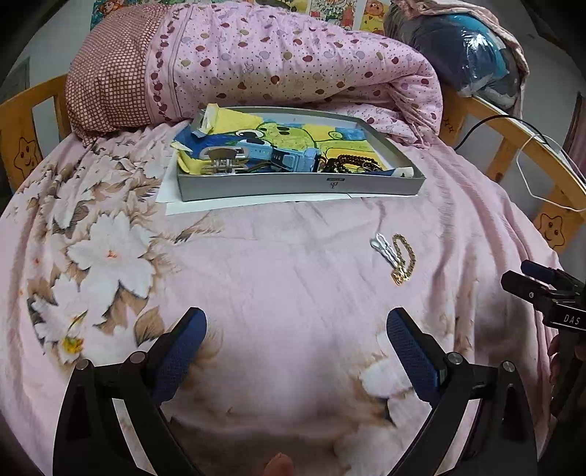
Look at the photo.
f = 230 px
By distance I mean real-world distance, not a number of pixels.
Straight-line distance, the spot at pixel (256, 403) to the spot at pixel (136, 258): 15.6 cm.
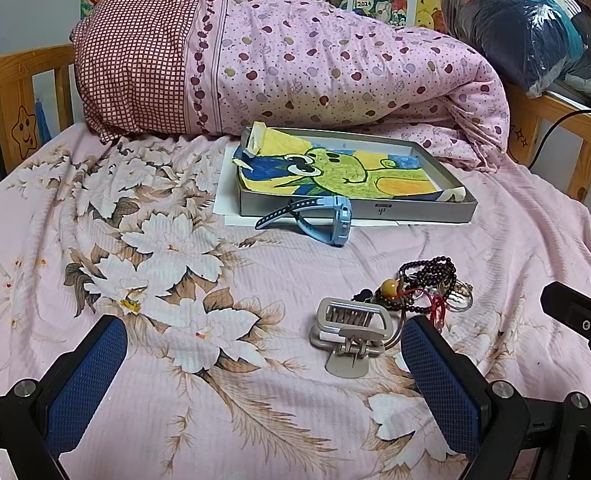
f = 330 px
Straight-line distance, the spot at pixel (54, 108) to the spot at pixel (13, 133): 93.5 cm.
